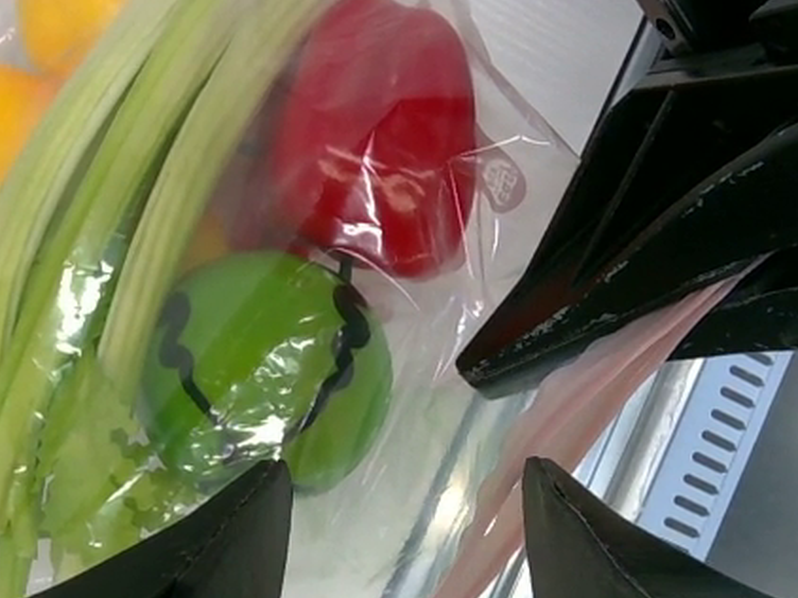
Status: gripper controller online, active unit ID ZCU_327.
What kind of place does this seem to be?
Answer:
It looks like the inside of a bin or drawer with metal edges, next to a pale panel with a row of slots.
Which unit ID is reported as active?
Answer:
ZCU_327
Is the target, the green ball located at (258, 373), left or right of where the fingers are?
Answer:
To bring the tool in line with the green ball located at (258, 373), nudge it left.
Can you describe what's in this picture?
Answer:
A black gripper is beside a clear plastic bag, with a red pepper-like item, a round green item with dark wavy lines, and celery-like green stalks in view.
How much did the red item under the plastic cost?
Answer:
I can't tell its price from the photo.
